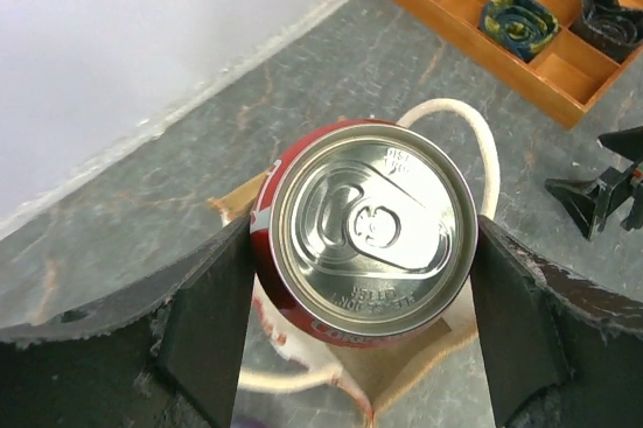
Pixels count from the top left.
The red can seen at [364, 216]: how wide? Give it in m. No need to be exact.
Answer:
roughly 0.06 m
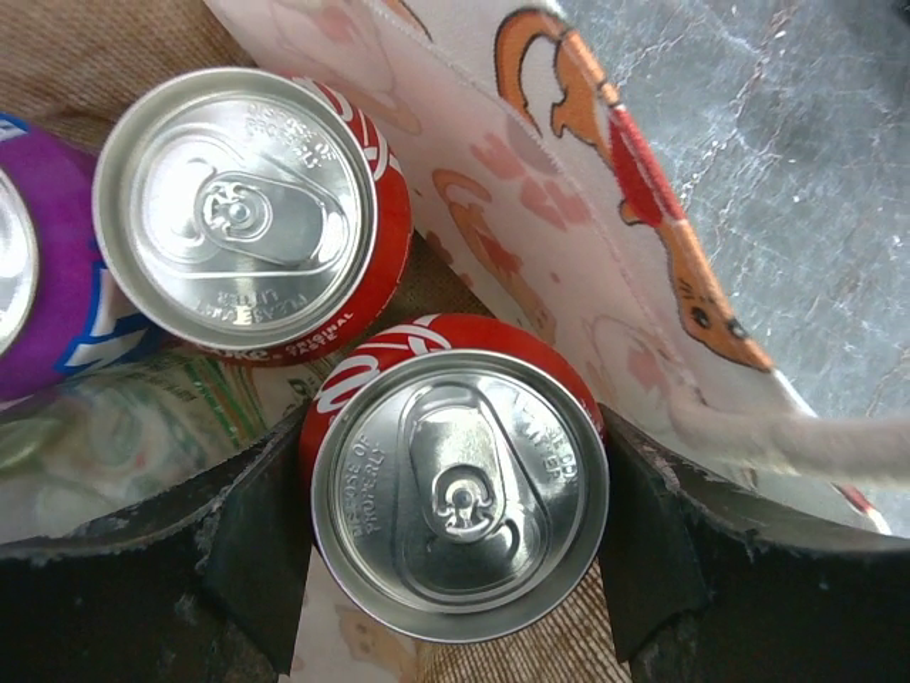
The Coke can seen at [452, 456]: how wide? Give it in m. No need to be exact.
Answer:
roughly 0.05 m
